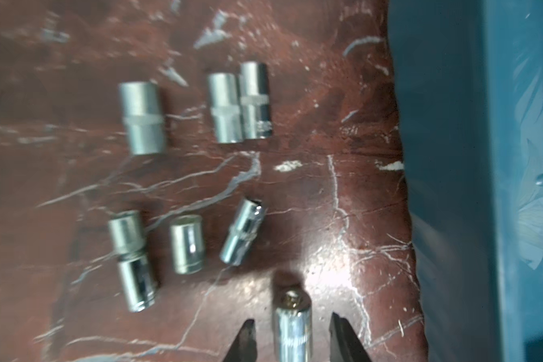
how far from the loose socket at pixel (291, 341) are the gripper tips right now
3 cm
